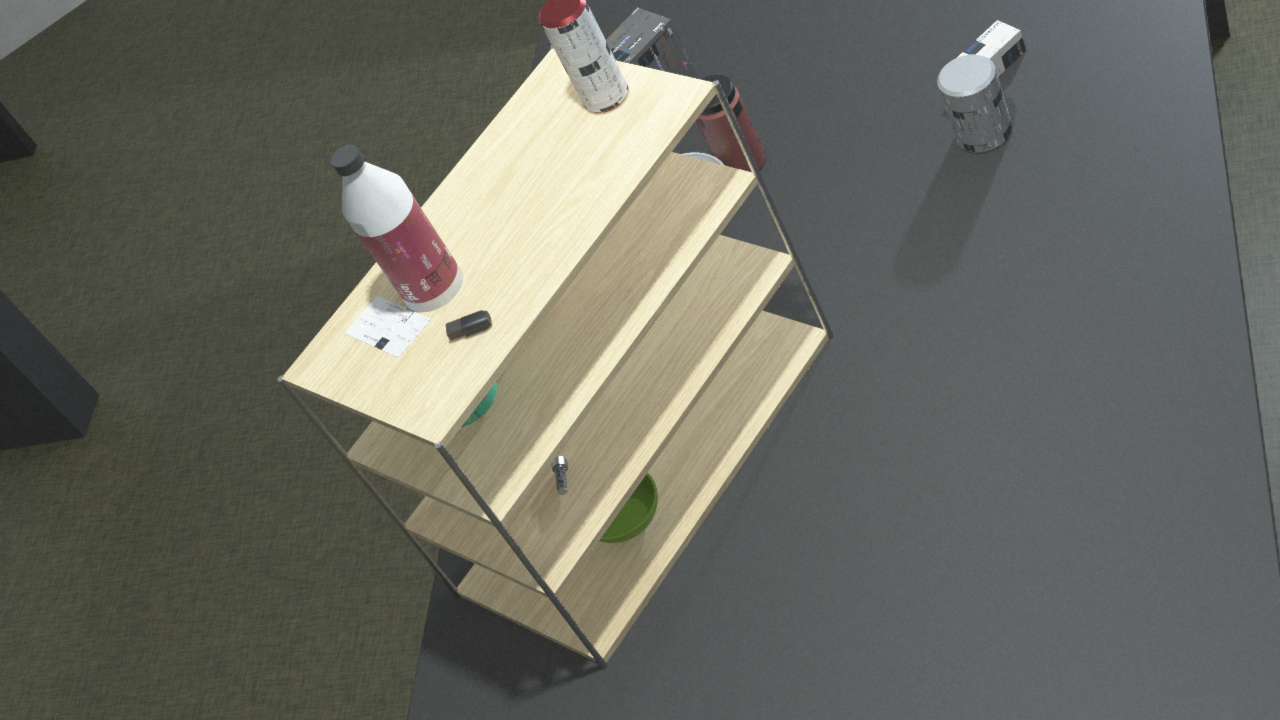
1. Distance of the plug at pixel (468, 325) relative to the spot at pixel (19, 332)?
2.24 metres
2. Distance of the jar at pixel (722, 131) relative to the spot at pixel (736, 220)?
0.12 metres
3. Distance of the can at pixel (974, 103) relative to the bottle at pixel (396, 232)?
0.84 metres
